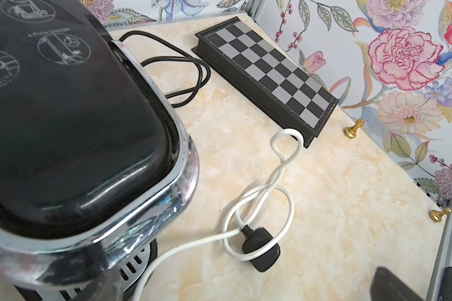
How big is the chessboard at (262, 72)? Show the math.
Real size ≈ 31.3 cm
Endpoints: (209, 28), (324, 125)
Size in the image = √((324 - 209)² + (125 - 28)²) = 150 px
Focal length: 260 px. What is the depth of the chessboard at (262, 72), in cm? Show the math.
Distance = focal length · real size / size in the image = 260 · 31.3 / 150 = 54.3 cm
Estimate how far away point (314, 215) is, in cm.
43.3
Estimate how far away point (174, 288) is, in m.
0.296
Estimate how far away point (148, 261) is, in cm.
28.4
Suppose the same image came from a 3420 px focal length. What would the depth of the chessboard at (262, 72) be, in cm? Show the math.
Distance = focal length · real size / size in the image = 3420 · 31.3 / 150 = 713.6 cm
